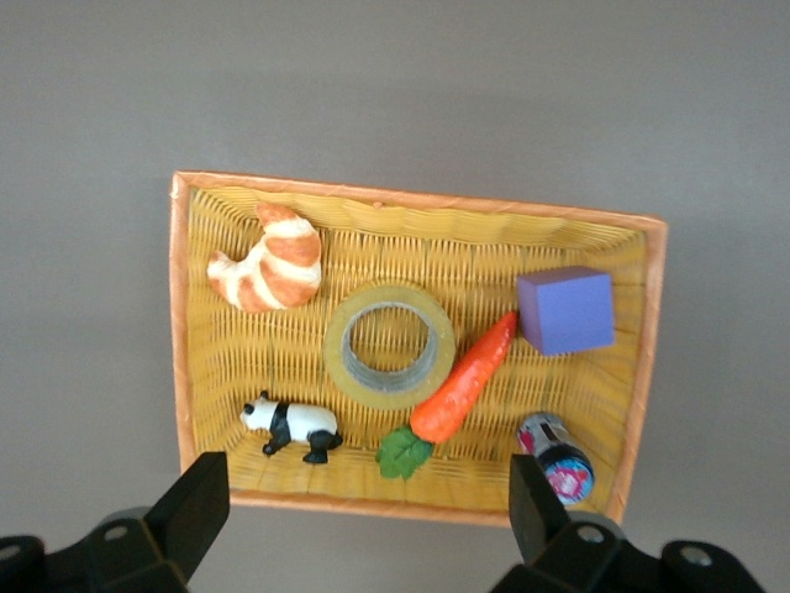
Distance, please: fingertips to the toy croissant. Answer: Roughly 258 mm.
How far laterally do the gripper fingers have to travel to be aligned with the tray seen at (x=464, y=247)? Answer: 70 mm right, roughly.
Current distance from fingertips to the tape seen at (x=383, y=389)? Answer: About 255 mm from the tape.
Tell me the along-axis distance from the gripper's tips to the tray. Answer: Close to 287 mm.
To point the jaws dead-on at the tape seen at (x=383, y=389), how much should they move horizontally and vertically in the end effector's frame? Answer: It's 4 mm left and 37 mm down.
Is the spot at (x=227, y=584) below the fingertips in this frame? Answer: Yes.
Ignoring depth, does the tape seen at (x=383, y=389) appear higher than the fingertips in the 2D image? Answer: Yes.
